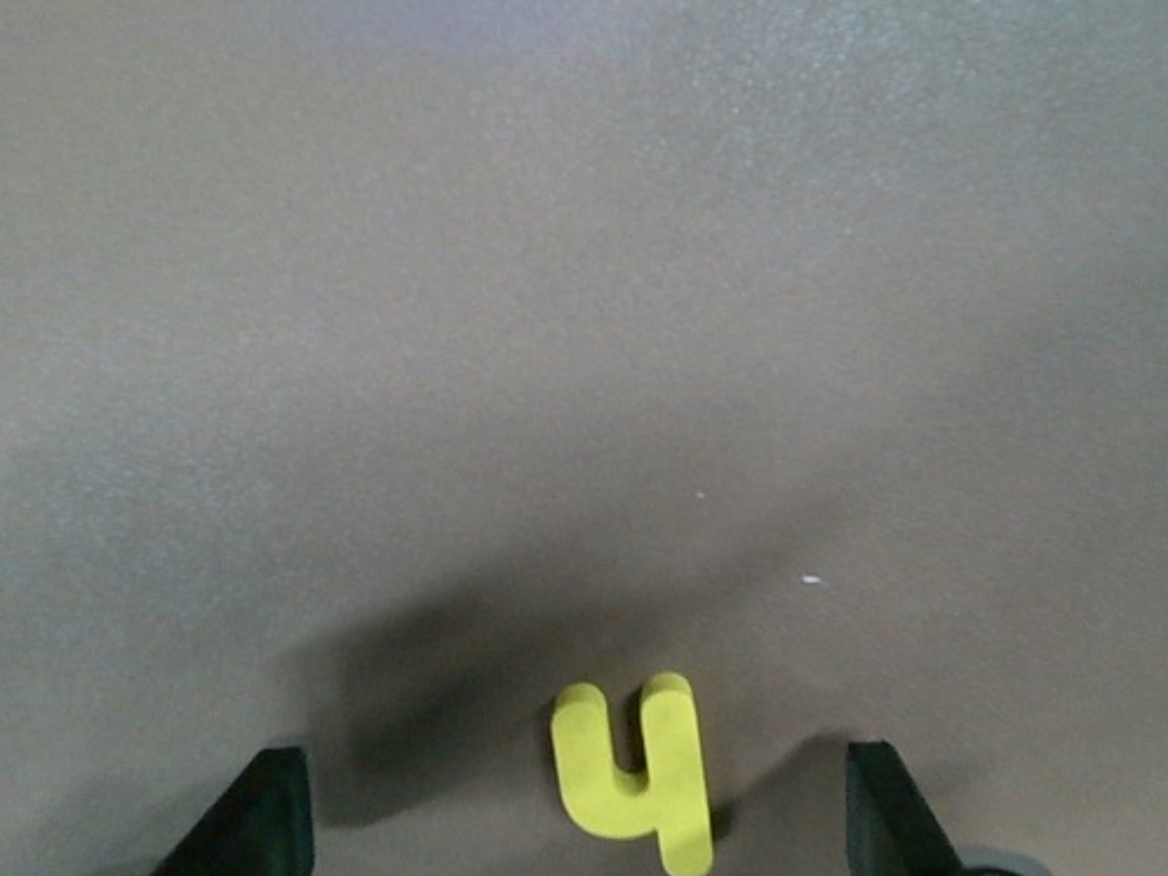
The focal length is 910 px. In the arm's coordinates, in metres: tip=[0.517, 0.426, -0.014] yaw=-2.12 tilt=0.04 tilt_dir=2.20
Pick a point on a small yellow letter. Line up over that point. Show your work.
Small yellow letter: pixel (659, 799)
Spot straight below the gripper: (580, 757)
Gap right in the picture ≈ 0.014 m
Gap up in the picture ≈ 0.000 m
Picture right, in the arm's axes = (cos(yaw), sin(yaw)) = (cos(-2.12), sin(-2.12)) = (-0.522, -0.853)
Picture up, in the arm's axes = (-sin(yaw), cos(yaw)) = (0.853, -0.522)
Move = gap right * picture right + gap up * picture up = 0.014 * (-0.522, -0.853) + 0.000 * (0.853, -0.522) = (-0.007, -0.012) m
New position = tip + move = (0.517, 0.426) + (-0.007, -0.012) = (0.510, 0.414) m
Length of the move = sqrt((-0.007)^2 + (-0.012)^2) = 0.014 m
Lined up before moving (within 0.02 m)? 0.014 < 0.02, so yes
